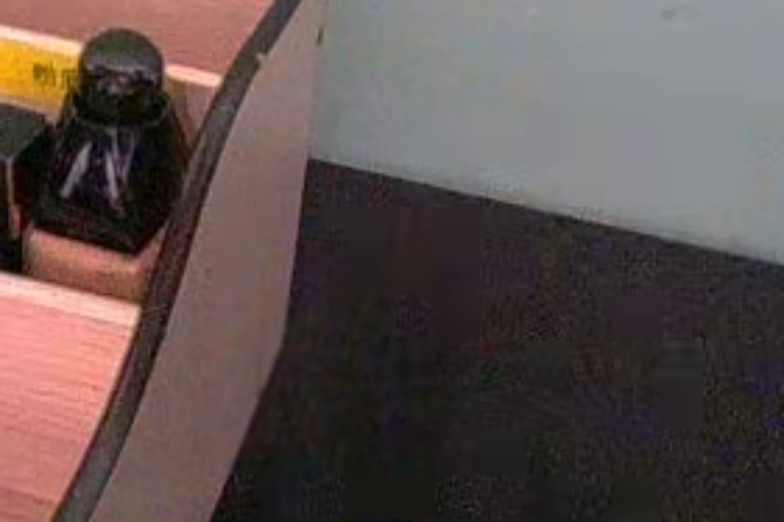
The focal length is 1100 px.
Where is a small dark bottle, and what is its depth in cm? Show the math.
Position in the image: (107, 194)
Edges: (95, 241), (150, 39)
Span in the image = √((150 - 95)² + (241 - 39)²) = 209 px
True span ≈ 4.2 cm
Depth = focal length × true span / span in the image = 1100 × 4.2 / 209 = 22.1 cm
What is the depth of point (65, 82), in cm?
25.2
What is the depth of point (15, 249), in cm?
23.0
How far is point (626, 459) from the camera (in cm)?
34.9
